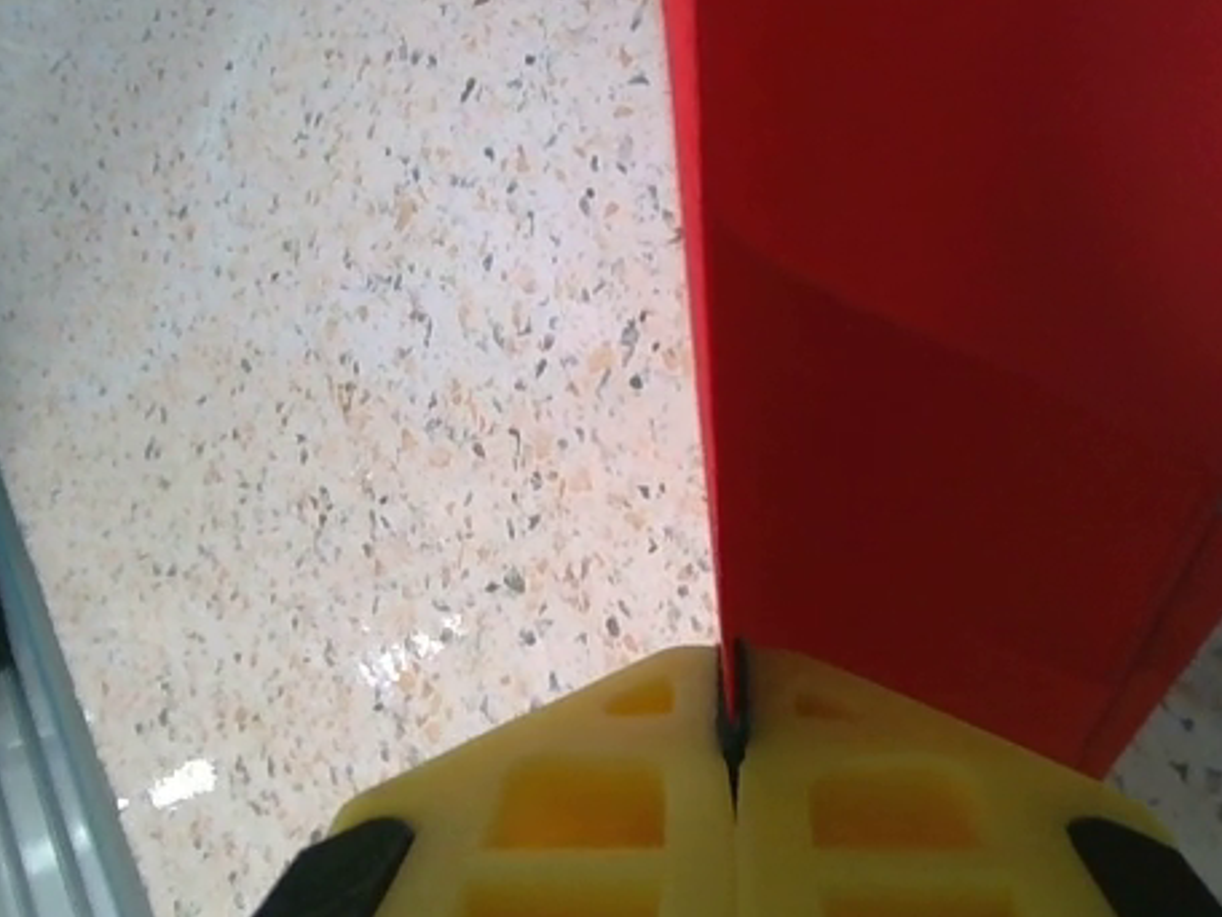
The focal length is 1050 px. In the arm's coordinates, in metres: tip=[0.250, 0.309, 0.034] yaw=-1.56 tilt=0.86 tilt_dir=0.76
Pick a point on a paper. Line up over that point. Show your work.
Paper: pixel (1041, 65)
Where the gripper would land: (871, 664)
Offset right in the image: about 0.022 m
Offset up in the image: about 0.060 m
Image right, in the arm's axes = (cos(yaw), sin(yaw)) = (cos(-1.56), sin(-1.56)) = (0.011, -1.000)
Image up, in the arm's axes = (-sin(yaw), cos(yaw)) = (1.000, 0.011)
Move = offset right * image right + offset up * image up = 0.022 * (0.011, -1.000) + 0.060 * (1.000, 0.011) = (0.060, -0.021) m
Goal = tip + move = (0.250, 0.309) + (0.060, -0.021) = (0.310, 0.288) m
Distance to move = sqrt(0.060^2 + (-0.021)^2) = 0.064 m
Lined up before moving (within 0.02 m)? 0.064 >= 0.02, so no
